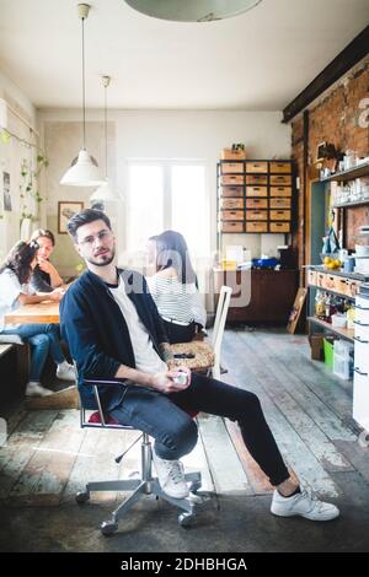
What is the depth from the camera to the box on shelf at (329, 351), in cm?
553.1
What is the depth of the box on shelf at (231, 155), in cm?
800.0
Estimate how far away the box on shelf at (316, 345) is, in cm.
575.0
